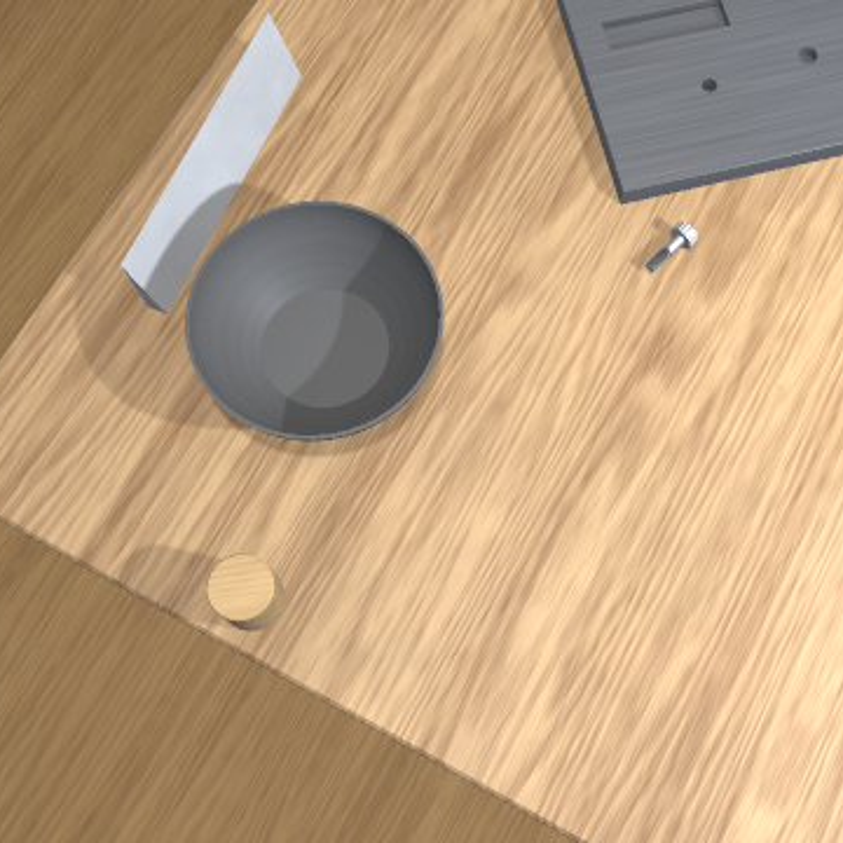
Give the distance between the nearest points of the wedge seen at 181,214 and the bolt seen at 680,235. About 21.7 cm.
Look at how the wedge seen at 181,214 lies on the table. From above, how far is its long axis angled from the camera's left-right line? About 65 degrees.
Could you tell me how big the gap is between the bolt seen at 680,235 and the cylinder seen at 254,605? About 24.6 cm.
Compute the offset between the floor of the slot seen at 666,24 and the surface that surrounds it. About 0.7 cm.
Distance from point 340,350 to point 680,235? About 18.7 cm.
